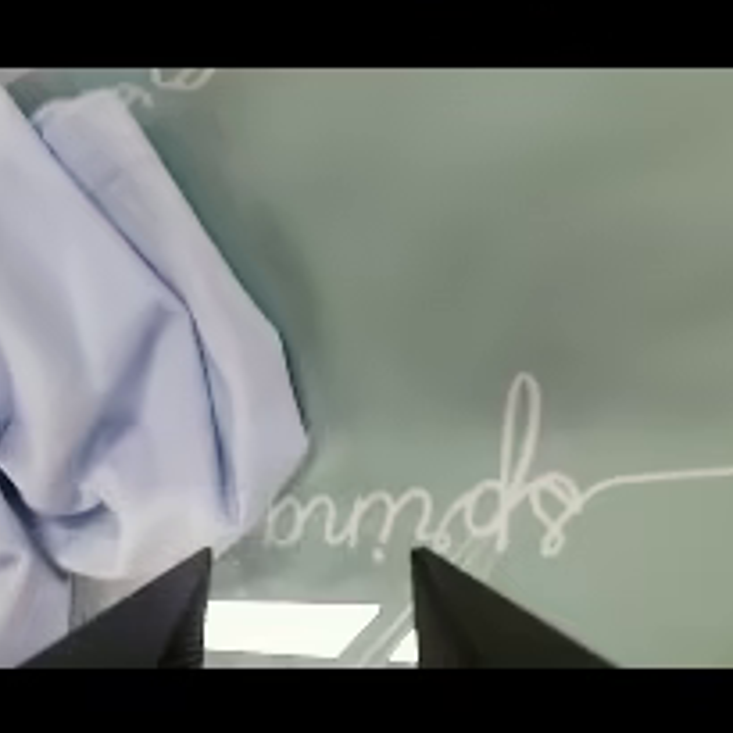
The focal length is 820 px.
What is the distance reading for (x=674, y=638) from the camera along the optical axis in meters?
0.198

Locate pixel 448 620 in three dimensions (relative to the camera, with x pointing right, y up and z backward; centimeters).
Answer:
(1.6, -5.1, -16.2)

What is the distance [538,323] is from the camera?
0.190m

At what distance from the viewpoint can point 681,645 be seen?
0.198 metres

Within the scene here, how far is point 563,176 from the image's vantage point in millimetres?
178

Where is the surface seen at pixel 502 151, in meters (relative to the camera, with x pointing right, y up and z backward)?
(0.029, 0.046, -0.182)

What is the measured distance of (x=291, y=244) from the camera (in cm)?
21.6

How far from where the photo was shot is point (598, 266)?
18.0 centimetres

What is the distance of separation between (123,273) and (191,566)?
0.282ft

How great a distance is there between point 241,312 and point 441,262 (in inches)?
2.19

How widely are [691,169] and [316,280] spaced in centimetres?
9.1

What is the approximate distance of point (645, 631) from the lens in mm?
201

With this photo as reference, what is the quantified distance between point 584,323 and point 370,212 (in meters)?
0.057

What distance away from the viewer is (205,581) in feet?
0.575

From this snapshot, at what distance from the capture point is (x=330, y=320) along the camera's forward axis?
217 mm

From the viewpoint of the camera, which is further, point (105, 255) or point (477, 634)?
point (105, 255)

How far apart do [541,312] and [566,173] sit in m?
0.031

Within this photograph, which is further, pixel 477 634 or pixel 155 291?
pixel 155 291

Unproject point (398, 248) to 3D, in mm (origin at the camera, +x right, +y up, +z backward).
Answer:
(8, 28, -201)

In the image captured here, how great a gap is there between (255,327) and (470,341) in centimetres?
5.8
